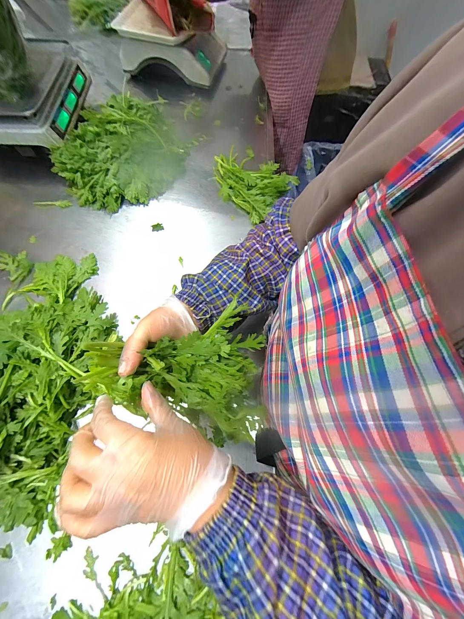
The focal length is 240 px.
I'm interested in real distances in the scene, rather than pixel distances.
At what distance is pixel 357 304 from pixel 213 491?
18.3cm

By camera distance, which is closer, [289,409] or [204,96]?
[289,409]

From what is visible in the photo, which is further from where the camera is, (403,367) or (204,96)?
(204,96)

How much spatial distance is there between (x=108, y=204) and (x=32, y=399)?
43.3cm

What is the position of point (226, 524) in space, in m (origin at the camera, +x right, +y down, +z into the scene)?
(-0.004, 0.167, 0.186)

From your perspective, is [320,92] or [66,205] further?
[320,92]

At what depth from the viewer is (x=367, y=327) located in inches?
6.35

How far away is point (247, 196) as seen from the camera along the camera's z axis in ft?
1.84

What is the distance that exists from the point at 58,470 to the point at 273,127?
3.202 ft

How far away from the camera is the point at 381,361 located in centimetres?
14.7

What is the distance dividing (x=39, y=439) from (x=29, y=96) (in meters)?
0.74

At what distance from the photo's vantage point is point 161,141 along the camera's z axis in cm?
61.1

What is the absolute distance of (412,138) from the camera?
0.476 feet

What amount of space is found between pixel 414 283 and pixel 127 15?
102.0 centimetres

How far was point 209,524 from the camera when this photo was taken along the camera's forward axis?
186mm

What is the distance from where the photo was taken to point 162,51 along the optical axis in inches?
25.98

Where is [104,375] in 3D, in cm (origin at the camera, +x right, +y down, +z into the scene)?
(-13.9, 7.2, 26.0)

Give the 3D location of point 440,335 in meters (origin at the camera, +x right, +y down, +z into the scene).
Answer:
(0.106, 0.013, 0.121)

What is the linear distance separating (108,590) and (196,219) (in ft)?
2.18

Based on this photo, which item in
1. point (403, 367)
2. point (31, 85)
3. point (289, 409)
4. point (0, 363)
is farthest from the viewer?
point (31, 85)

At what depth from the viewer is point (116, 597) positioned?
0.33 metres

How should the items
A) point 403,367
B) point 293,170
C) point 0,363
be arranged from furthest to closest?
point 293,170, point 0,363, point 403,367

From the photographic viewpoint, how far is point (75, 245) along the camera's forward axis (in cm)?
53.1
